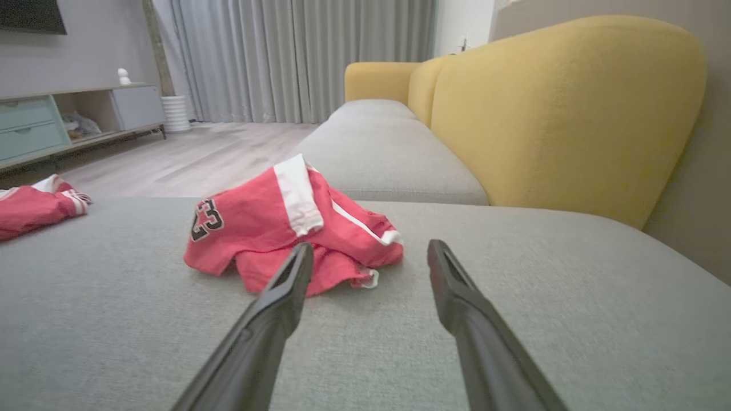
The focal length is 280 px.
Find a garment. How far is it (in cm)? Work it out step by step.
Location: (285, 210)
Edge pixels: (212, 197), (381, 265)
Span in the image = √((381 − 212)² + (265 − 197)²) = 182 px
Actual span ≈ 16.9 cm
Depth = focal length × actual span / span in the image = 280 × 16.9 / 182 = 26.0 cm
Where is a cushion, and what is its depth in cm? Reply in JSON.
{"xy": [117, 320], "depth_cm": 22.9}
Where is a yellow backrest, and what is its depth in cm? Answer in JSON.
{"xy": [567, 101], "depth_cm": 49.1}
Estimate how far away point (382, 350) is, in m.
0.210
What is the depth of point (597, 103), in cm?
47.9
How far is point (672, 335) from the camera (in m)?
0.228
